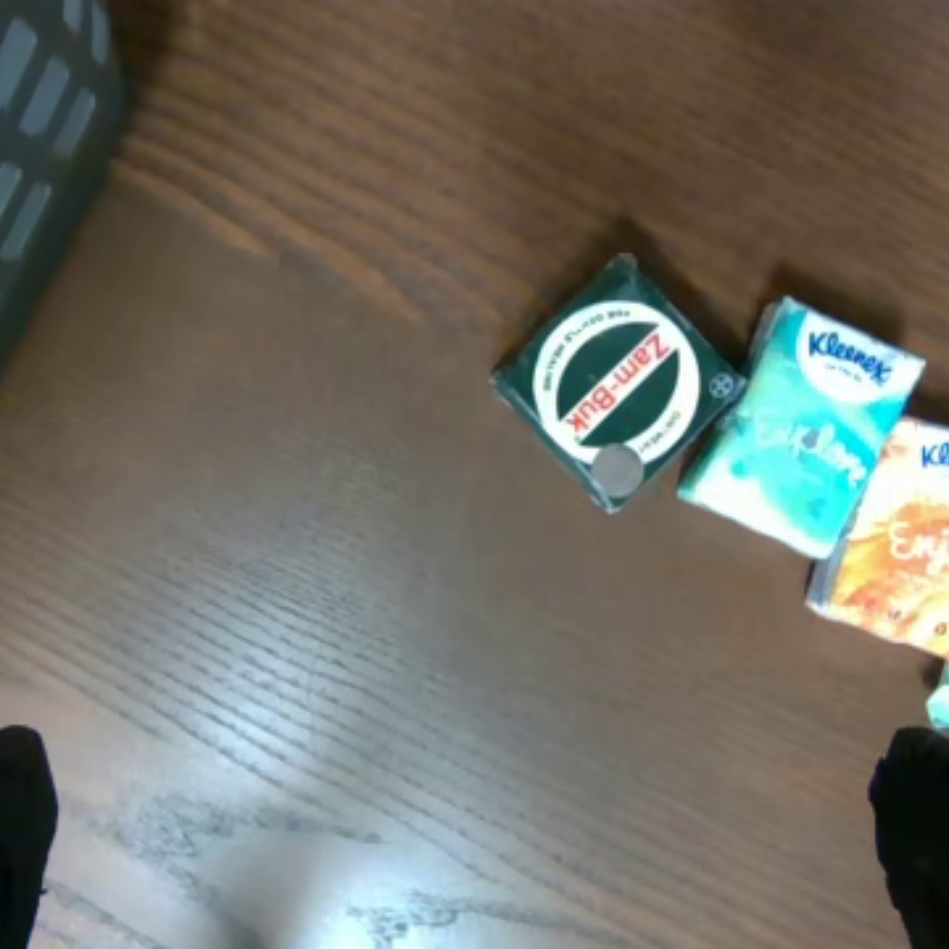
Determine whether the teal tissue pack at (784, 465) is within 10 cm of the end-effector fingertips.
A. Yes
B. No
B
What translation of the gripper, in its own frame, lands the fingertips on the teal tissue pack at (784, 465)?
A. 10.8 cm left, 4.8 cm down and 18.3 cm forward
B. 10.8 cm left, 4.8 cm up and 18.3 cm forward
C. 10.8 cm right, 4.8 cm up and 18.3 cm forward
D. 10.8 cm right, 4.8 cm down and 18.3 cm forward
D
